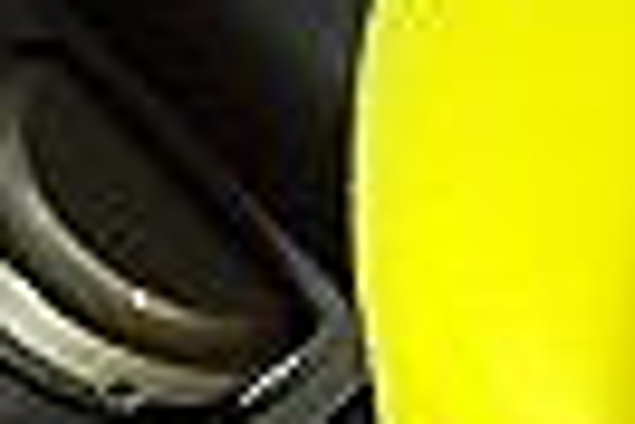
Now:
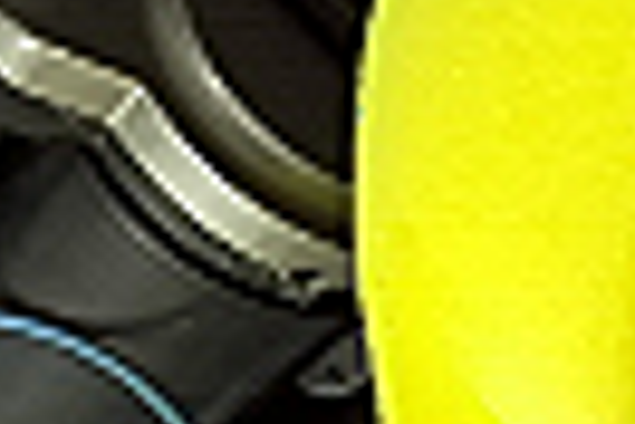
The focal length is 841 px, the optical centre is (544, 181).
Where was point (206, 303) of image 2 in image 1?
[30, 413]
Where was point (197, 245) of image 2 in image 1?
[17, 360]
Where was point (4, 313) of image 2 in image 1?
out of view
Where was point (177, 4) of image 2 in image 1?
[13, 135]
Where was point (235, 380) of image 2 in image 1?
out of view
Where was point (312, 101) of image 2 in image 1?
[147, 227]
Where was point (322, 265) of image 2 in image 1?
[138, 380]
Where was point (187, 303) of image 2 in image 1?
[11, 412]
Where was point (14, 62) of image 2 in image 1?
out of view
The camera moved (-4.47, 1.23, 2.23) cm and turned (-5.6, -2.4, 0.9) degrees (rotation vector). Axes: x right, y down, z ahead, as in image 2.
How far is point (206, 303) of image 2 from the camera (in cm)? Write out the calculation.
Same point in image 1: (30, 413)
Lens distortion: small
With the camera's turn undone = (30, 413) rotated by (5.6, 2.4, -0.9) degrees = (91, 330)
Parallax in x = 91 - 206 = -115 px
Pixels from centre = 91 - 544 = -453 px
Depth = (focal length * move right - pixels from centre * move ahead) / parallax = (841 * (-4.47) - (-453) * 2.23) / (-115) = (-3759.27 - (-1010.19)) / (-115) = -2749.08 / (-115) = 23.9 cm
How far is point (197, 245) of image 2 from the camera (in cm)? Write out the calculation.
Same point in image 1: (17, 360)
Lens distortion: small
With the camera's turn undone = (17, 360) rotated by (5.6, 2.4, -0.9) degrees = (75, 280)
Parallax in x = 75 - 197 = -122 px
Pixels from centre = 75 - 544 = -469 px
Depth = (focal length * move right - pixels from centre * move ahead) / parallax = (841 * (-4.47) - (-469) * 2.23) / (-122) = (-3759.27 - (-1045.87)) / (-122) = -2713.4 / (-122) = 22.2 cm
